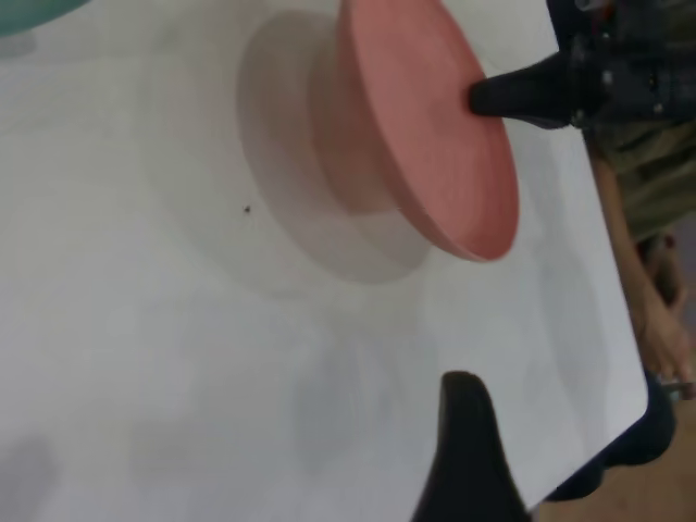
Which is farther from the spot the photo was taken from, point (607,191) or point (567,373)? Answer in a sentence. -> I think point (607,191).
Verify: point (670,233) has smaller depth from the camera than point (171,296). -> nope
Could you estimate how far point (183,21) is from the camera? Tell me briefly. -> 39.4 centimetres or so.
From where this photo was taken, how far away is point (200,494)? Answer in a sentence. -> I'd estimate 33.7 centimetres.
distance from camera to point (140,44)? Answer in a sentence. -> The depth is 37.0 centimetres.
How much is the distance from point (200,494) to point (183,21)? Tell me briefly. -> Somewhere around 26.6 centimetres.
